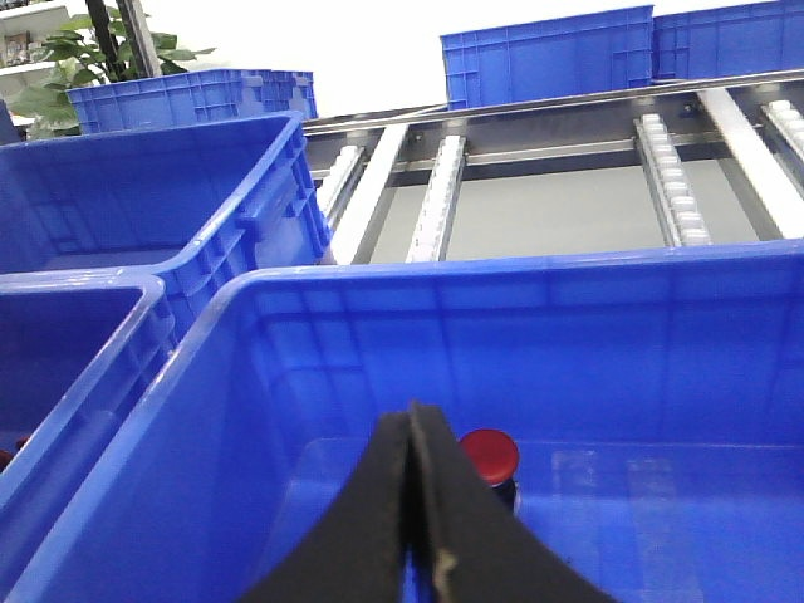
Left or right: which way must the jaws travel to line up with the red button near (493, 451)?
right

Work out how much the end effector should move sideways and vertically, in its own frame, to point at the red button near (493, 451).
5.3 centimetres to the right, 15.4 centimetres down

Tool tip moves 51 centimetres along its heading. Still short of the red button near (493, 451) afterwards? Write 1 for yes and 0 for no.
0

